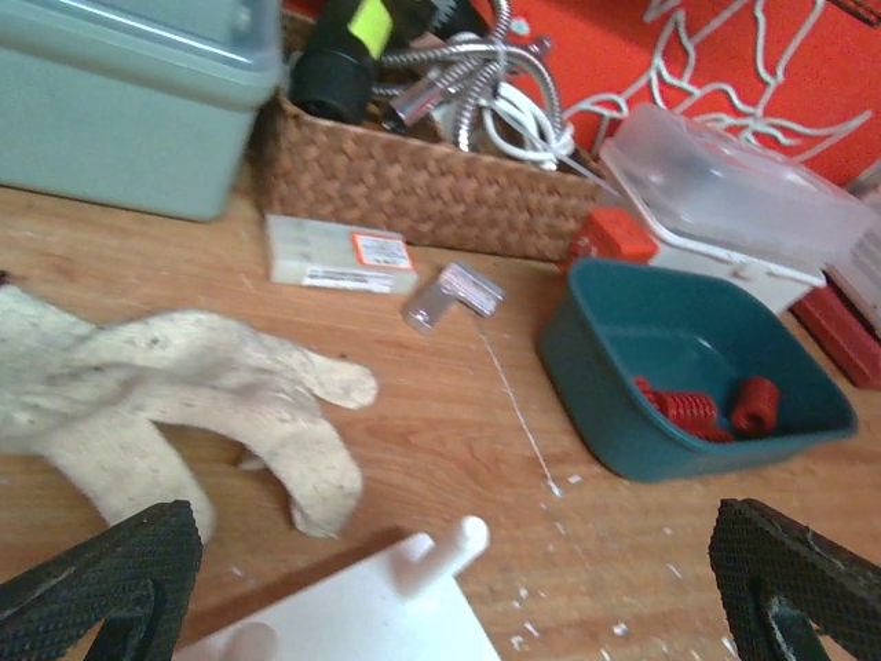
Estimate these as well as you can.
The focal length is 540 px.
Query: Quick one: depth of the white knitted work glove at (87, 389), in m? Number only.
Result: 0.221
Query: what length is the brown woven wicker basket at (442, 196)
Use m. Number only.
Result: 0.253
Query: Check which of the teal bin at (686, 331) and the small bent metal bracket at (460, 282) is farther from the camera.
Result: teal bin
